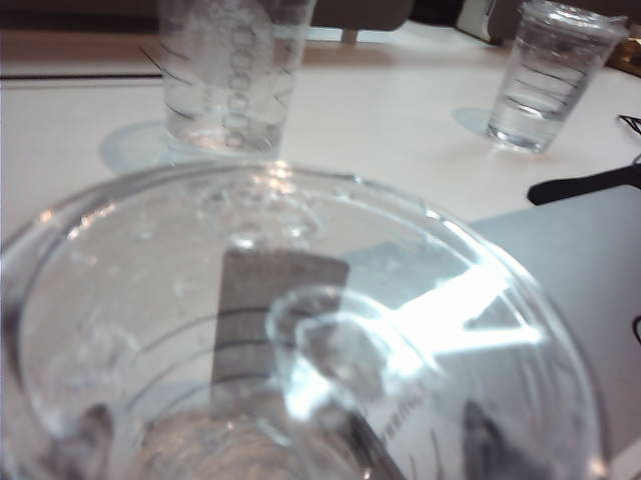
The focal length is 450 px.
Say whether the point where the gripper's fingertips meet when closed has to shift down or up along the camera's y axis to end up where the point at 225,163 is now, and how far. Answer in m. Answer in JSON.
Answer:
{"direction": "up", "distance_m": 0.085}

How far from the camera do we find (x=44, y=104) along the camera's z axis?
0.343 m

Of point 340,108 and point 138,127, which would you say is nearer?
point 138,127

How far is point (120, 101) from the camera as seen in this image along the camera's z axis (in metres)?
0.374

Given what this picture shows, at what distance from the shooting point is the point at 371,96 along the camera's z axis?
514 mm

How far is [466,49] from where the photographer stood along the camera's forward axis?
840 millimetres

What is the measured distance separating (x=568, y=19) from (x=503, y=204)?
0.574 ft

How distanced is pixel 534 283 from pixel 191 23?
0.216 meters

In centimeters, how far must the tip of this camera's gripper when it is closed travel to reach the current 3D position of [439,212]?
24.9

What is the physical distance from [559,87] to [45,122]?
0.425 metres

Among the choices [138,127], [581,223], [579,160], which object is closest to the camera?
[581,223]

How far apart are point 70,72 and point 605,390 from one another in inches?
17.76

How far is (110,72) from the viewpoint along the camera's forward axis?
1.366ft

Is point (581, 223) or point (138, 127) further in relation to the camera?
point (138, 127)

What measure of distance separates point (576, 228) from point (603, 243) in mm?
18

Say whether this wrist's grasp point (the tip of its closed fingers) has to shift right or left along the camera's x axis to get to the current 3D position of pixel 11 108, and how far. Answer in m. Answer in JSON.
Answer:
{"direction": "left", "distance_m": 0.220}

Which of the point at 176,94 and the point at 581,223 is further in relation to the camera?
the point at 581,223

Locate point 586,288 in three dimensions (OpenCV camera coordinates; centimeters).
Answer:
(13.9, 2.6, 24.7)

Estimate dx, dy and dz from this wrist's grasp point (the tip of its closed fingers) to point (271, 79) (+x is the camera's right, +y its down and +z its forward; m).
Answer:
(-0.022, -0.125, 0.151)

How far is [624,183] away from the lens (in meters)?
0.436

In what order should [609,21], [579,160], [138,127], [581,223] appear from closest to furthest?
[581,223], [138,127], [609,21], [579,160]

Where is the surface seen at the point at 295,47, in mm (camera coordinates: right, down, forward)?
(-18, -104, 244)

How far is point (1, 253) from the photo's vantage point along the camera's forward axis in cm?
21.3

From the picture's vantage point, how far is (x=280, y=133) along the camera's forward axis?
0.286m

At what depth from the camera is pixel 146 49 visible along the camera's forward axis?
0.488 metres

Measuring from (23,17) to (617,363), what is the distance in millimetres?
572

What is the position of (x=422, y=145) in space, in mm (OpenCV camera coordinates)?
(88, -90, 428)
